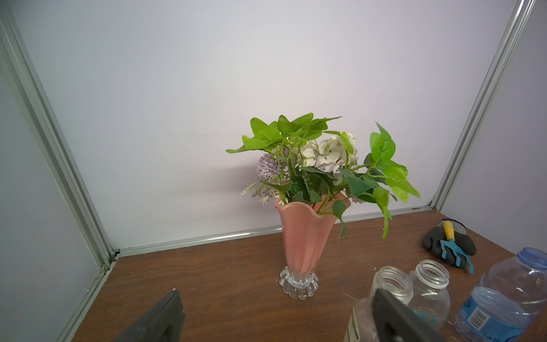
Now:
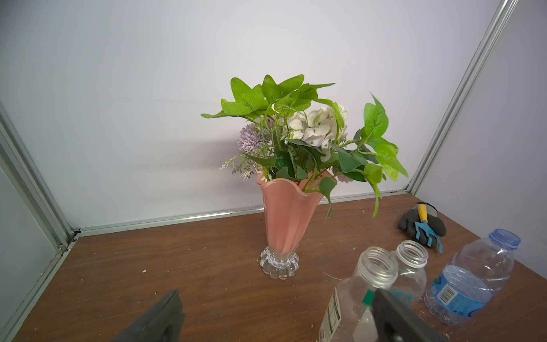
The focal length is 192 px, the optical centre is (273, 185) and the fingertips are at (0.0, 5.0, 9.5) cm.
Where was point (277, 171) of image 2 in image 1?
[293, 195]
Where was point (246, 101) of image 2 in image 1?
[263, 135]
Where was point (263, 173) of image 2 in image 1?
[280, 197]
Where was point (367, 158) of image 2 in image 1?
[378, 180]
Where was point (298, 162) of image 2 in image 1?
[312, 186]
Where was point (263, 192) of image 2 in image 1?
[281, 215]
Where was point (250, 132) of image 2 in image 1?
[268, 160]
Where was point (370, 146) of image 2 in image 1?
[379, 170]
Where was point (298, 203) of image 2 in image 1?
[314, 224]
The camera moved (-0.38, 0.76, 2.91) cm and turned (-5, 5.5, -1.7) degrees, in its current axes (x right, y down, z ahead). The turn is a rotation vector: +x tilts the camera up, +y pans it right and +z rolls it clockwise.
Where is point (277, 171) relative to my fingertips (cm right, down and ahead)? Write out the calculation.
In image 1: (293, 195)
Lens distortion: small
Corrected for the turn = (293, 195) rotated by (5, -5.5, 1.7) degrees = (274, 179)
Parallax in y = 179 - 171 = 8 px, too small to triangulate
Depth by eye ~ 29.1 cm
Right of the camera = (x - centre x) * depth / focal length = (277 - 273) * 29.1 / 192 = 0.6 cm
Down from the camera = (y - centre y) * depth / focal length = (171 - 185) * 29.1 / 192 = -2.1 cm
From the fingertips = (right, down, depth) - fingertips = (0.6, -2.1, 29.1) - (0.0, 5.0, 9.5) = (0.6, -7.1, 19.6) cm
Between the fingers? no
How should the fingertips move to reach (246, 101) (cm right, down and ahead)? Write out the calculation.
In image 1: (263, 135)
Lens distortion: small
Corrected for the turn = (263, 135) rotated by (5, -5.5, 1.7) degrees = (246, 115)
Parallax in y = 115 - 101 = 14 px
Pixels from centre = 115 - 185 = -70 px
Depth = (focal length * move down - pixels from centre * move ahead) / parallax = (192 * 0.76 - (-70) * 2.91) / 14 = (145.92 - (-203.7)) / 14 = 349.62 / 14 = 25.0 cm
Right of the camera ~ -3.6 cm
Down from the camera ~ -10.3 cm
From the fingertips = (right, down, depth) - fingertips = (-3.6, -10.3, 25.0) - (0.0, 5.0, 9.5) = (-3.6, -15.3, 15.5) cm
Between the fingers? no
